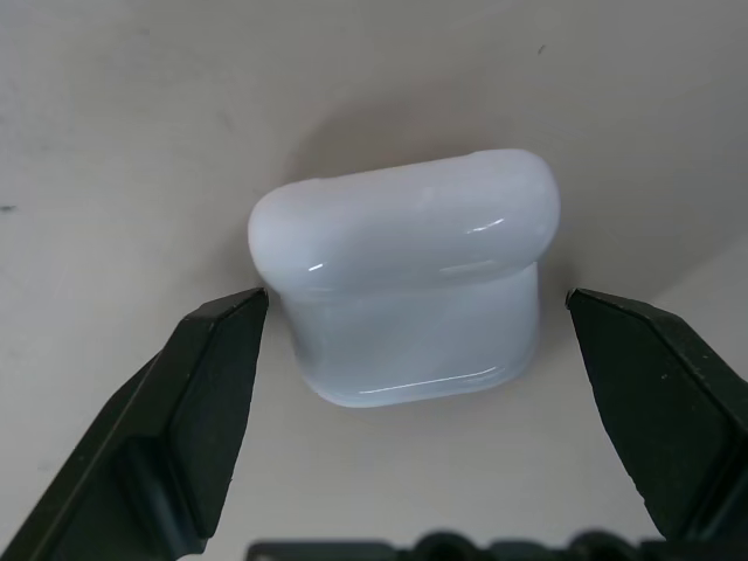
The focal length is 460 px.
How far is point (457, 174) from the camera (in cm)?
7.3
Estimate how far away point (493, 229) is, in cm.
7.3
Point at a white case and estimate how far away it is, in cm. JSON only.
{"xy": [404, 286], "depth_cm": 8.0}
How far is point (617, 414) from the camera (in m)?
0.081
